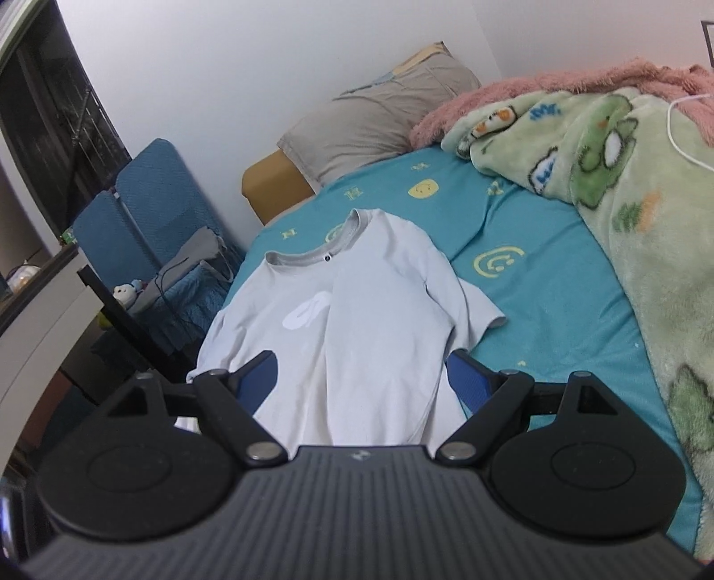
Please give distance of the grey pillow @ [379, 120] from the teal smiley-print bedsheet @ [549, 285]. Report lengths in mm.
781 mm
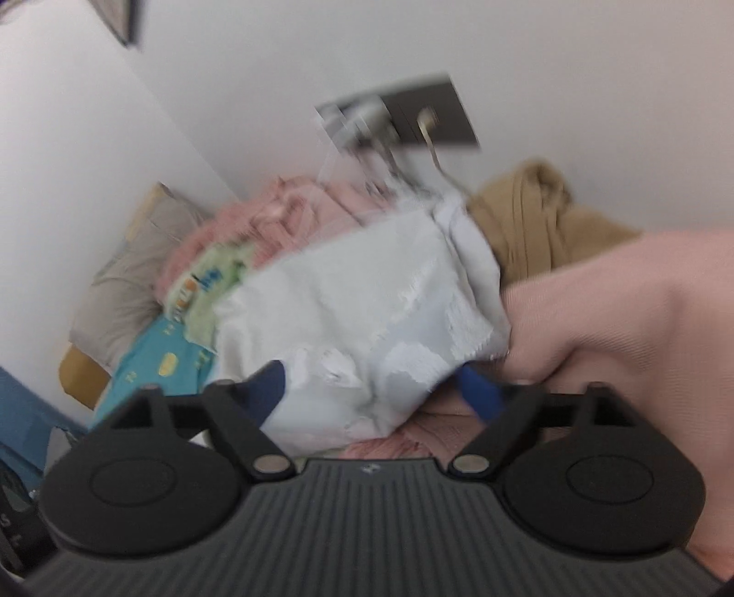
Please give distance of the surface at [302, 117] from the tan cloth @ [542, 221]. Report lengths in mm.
439 mm
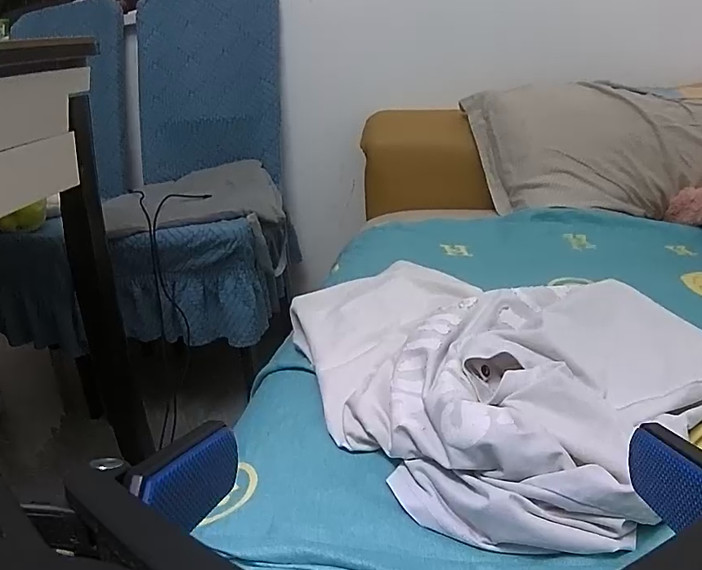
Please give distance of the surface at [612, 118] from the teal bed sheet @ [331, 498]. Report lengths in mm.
935 mm
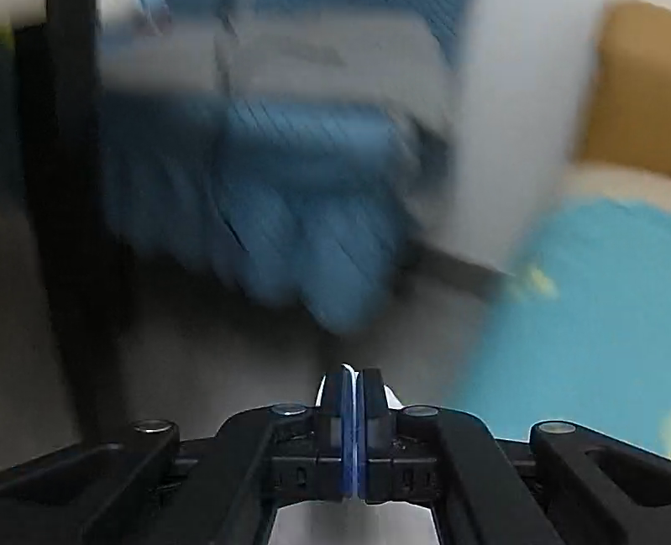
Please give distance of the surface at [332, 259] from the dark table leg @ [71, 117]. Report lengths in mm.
334 mm
